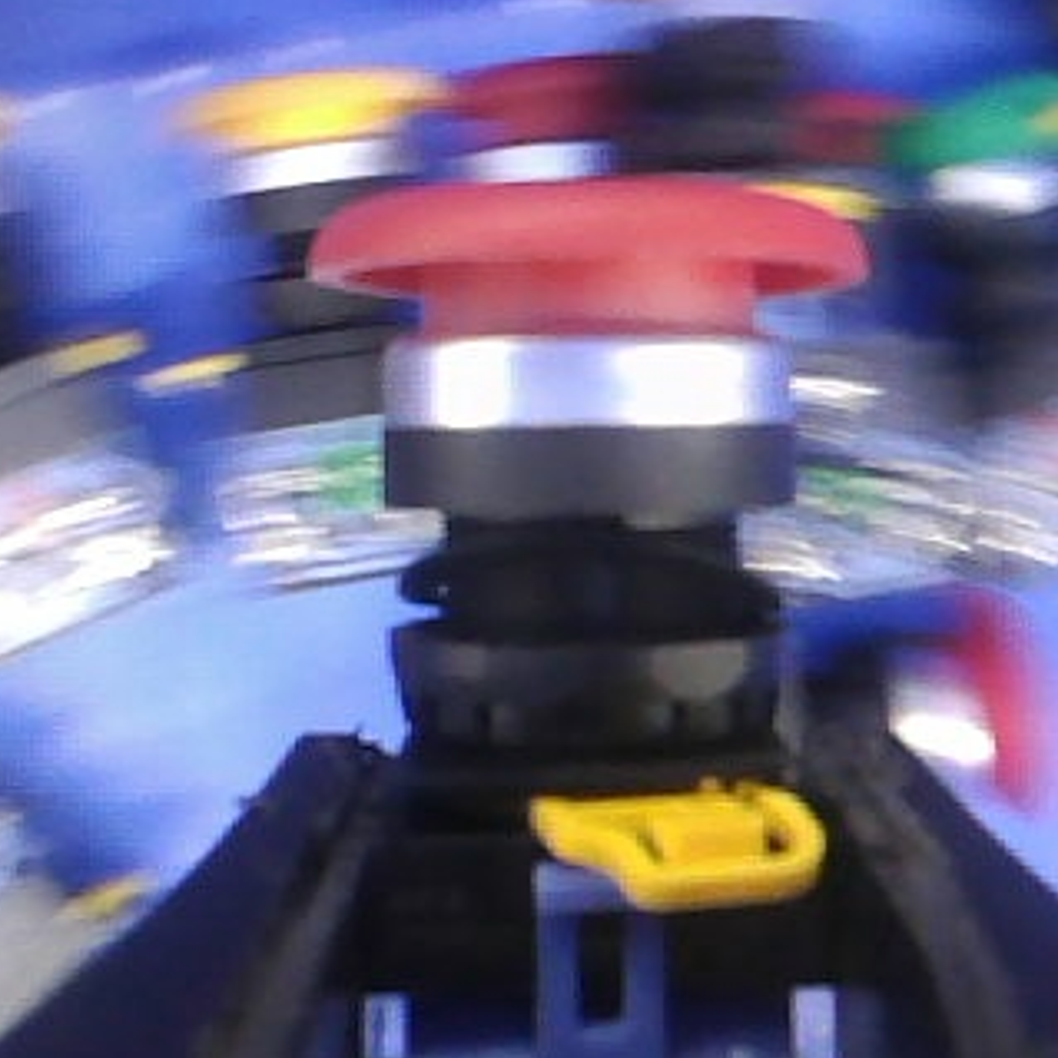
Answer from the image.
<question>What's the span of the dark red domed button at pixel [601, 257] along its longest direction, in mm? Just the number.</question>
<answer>38</answer>
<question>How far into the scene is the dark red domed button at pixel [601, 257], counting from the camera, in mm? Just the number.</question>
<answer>105</answer>
